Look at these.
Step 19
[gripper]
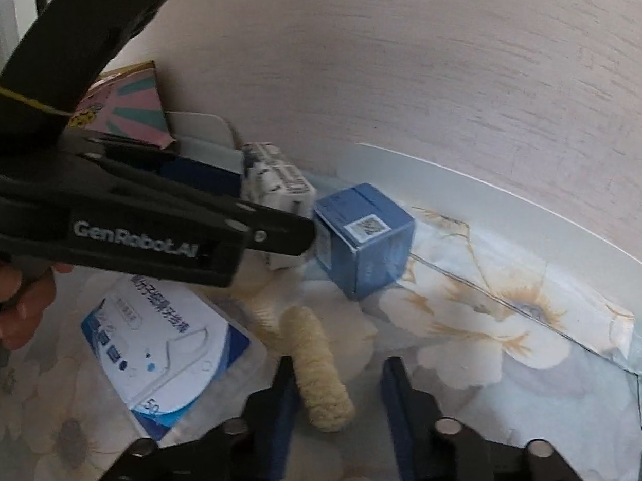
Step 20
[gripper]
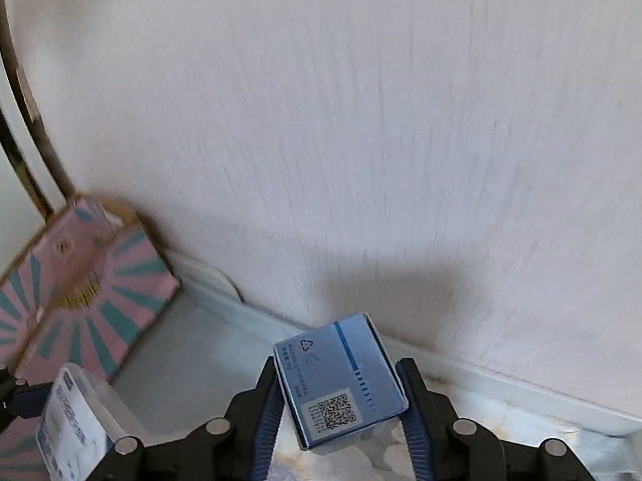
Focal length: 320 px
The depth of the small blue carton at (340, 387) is 3.8 in.
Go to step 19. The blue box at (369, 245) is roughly 2.2 in across.
